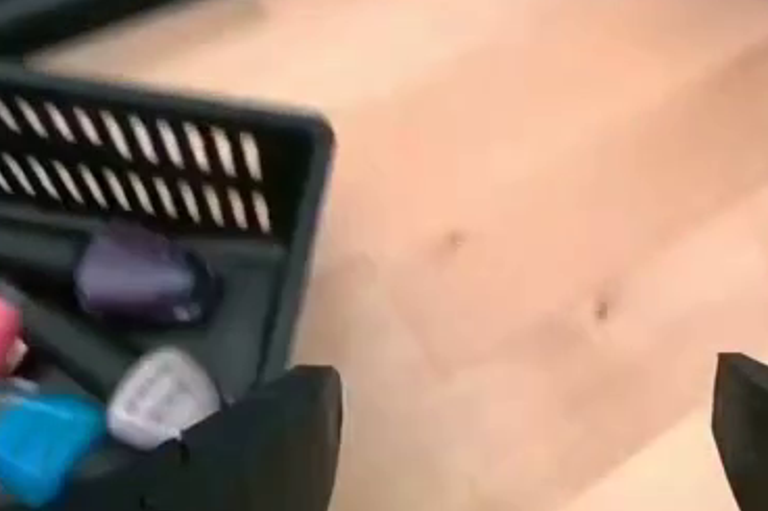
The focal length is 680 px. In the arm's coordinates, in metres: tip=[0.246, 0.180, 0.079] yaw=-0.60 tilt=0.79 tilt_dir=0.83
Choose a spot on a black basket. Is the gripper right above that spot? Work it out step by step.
Black basket: at (103, 169)
Where the gripper would land: (455, 457)
Offset right in the image ≈ -0.099 m
Offset up in the image ≈ 0.068 m
Image right, in the arm's axes = (cos(yaw), sin(yaw)) = (cos(-0.60), sin(-0.60)) = (0.825, -0.565)
Image up, in the arm's axes = (-sin(yaw), cos(yaw)) = (0.565, 0.825)
Move = offset right * image right + offset up * image up = -0.099 * (0.825, -0.565) + 0.068 * (0.565, 0.825) = (-0.043, 0.112) m
New position = tip + move = (0.246, 0.180) + (-0.043, 0.112) = (0.203, 0.292) m
Distance to move = sqrt((-0.043)^2 + 0.112^2) = 0.120 m
Lined up (within 0.02 m)? 0.120 >= 0.02, so no
